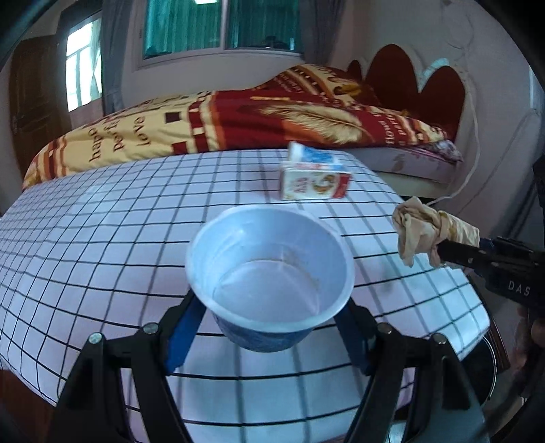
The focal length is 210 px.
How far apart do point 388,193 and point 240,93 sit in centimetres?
83.2

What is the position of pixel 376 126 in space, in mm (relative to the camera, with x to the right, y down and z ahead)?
(356, -341, 540)

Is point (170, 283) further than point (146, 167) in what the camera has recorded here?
No

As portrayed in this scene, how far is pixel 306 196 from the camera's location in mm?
314

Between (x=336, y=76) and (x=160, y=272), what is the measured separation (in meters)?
1.575

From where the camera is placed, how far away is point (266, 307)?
0.413ft

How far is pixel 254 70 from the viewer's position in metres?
1.467

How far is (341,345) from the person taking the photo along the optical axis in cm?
14.9

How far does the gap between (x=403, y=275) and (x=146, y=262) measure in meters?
0.301

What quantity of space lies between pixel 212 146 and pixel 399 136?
60.7 cm

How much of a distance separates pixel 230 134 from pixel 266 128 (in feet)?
0.313

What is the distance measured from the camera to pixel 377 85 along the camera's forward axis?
42.29 inches

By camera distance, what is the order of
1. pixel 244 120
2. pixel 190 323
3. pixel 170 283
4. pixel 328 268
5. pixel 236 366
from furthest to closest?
pixel 244 120 > pixel 170 283 > pixel 236 366 > pixel 328 268 > pixel 190 323

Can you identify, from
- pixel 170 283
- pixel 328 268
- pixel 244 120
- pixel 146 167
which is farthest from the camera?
pixel 244 120

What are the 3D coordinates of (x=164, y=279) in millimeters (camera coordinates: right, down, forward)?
(-107, 49, 195)

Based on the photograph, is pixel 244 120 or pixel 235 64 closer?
pixel 244 120

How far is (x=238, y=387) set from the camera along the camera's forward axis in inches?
4.79

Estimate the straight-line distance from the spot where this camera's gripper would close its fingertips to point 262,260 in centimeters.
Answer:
2.3

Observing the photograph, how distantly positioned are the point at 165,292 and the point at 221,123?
1.476ft

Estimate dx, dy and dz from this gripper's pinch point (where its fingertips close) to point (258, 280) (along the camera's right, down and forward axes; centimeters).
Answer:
(-0.5, -0.2, 0.9)

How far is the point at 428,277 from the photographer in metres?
0.197

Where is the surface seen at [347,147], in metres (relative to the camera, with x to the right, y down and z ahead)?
(0.239, -0.253, 0.545)

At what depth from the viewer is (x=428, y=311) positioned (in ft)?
0.532

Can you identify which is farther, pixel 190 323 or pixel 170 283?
pixel 170 283

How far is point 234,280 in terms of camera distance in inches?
5.37

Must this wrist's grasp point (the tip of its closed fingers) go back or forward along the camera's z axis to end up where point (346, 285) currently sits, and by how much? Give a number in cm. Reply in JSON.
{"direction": "back", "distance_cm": 4.2}

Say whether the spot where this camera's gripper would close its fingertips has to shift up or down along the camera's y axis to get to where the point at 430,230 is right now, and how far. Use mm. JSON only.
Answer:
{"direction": "up", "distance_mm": 37}
